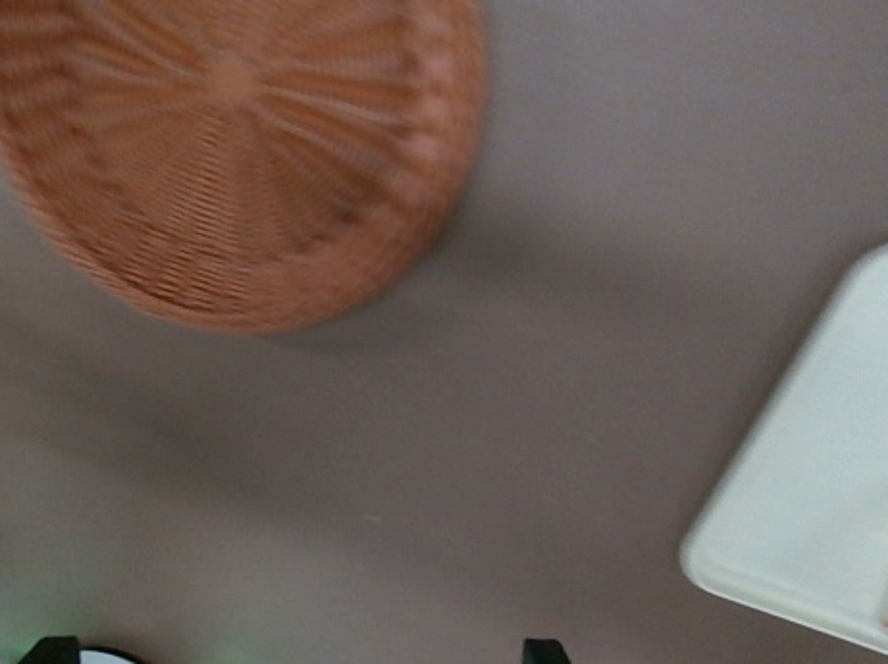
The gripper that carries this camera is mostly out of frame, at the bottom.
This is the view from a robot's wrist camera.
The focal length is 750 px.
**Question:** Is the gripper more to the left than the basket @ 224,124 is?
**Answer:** no

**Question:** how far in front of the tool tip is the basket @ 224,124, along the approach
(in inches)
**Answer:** approx. 13.0 inches

